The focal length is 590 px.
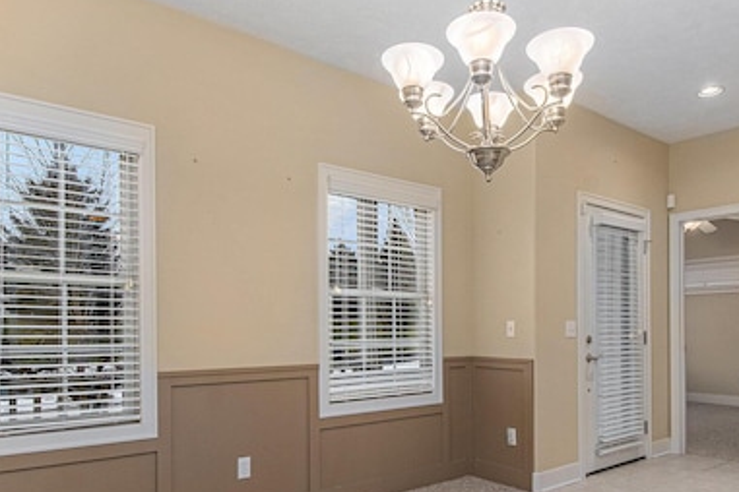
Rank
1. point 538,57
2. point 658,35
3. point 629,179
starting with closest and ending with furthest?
point 538,57 → point 658,35 → point 629,179

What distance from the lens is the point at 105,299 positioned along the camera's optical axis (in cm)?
304

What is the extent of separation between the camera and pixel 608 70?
3865 mm

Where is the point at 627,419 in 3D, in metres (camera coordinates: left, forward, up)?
(-2.15, 4.61, -1.44)

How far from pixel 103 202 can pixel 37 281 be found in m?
0.50

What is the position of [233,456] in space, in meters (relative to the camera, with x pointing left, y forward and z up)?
(0.76, 3.30, -1.20)

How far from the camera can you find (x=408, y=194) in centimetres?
419

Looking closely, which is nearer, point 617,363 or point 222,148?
point 222,148

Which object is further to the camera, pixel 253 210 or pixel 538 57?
pixel 253 210

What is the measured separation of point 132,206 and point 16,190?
1.63 feet

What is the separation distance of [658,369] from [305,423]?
128 inches

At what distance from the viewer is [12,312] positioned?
278cm

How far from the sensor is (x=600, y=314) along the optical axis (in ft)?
14.8

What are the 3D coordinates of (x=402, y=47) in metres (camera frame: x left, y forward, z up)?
(-0.13, 2.22, 0.71)

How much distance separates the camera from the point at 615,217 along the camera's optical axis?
4.73 meters

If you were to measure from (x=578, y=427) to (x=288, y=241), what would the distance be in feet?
8.38

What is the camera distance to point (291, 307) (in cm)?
360

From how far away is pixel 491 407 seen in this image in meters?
4.24

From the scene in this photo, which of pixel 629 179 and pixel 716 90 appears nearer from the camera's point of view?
pixel 716 90

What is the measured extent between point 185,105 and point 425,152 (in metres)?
1.71

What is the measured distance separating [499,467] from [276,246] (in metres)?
2.26

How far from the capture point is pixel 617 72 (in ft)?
12.8

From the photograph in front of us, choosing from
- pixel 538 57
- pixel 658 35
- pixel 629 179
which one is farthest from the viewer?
pixel 629 179
